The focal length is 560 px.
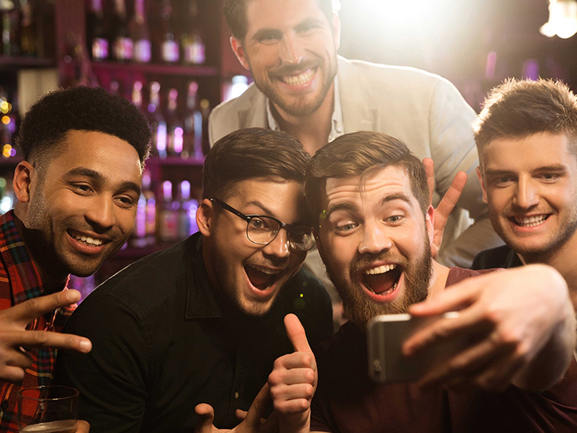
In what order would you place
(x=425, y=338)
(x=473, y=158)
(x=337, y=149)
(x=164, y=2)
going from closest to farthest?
(x=425, y=338) < (x=337, y=149) < (x=473, y=158) < (x=164, y=2)

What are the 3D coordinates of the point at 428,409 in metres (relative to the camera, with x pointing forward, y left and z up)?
(1.32, -0.33, -0.46)

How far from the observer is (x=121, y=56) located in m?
2.85

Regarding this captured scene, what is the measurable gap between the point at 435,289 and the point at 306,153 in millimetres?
505

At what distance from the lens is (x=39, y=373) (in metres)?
1.45

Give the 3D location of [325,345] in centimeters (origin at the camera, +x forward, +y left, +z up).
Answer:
(150, -10, -35)

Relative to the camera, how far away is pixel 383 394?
136 centimetres

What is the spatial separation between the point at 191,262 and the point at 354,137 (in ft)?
2.00

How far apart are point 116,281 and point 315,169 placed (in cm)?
62

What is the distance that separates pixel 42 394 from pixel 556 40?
2705 millimetres

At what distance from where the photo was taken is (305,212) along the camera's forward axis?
1.49m

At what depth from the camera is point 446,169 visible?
1748 mm

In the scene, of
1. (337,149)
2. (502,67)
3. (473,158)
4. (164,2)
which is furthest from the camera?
(164,2)

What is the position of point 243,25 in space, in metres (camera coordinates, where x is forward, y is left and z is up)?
(1.76, 0.14, 0.60)

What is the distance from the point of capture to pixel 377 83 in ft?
5.98

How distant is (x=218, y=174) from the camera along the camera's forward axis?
159 centimetres

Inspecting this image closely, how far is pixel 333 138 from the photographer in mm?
1768

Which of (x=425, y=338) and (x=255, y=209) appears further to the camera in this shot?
(x=255, y=209)

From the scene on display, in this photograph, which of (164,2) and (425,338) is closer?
(425,338)

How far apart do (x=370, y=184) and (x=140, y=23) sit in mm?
2113

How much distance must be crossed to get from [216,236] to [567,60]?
2.16 meters

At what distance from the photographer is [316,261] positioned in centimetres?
182

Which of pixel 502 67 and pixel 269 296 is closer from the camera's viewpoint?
pixel 269 296
